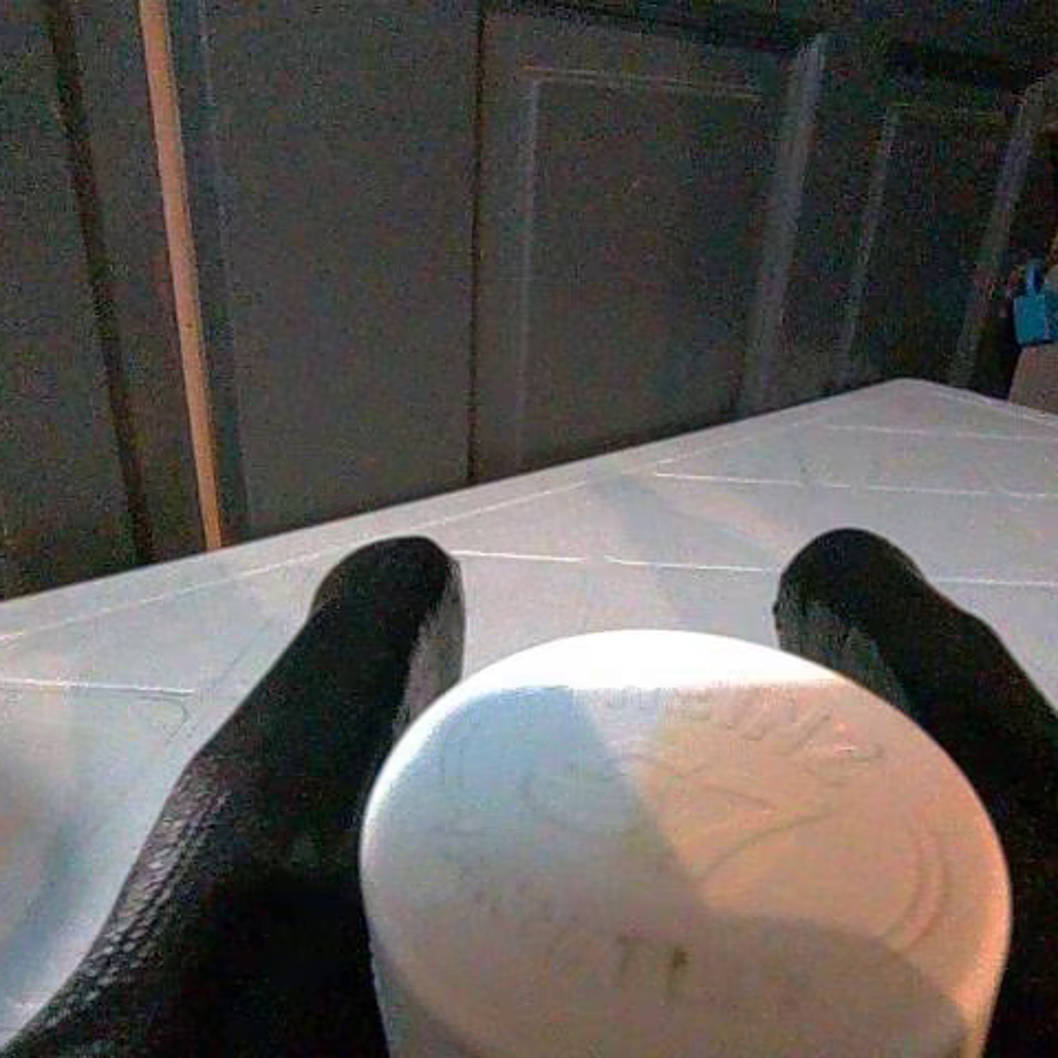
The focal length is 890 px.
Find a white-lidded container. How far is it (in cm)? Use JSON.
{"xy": [684, 849], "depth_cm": 5.6}
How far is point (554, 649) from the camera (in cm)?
6.9
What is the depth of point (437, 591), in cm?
9.1
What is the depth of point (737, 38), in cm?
49.3
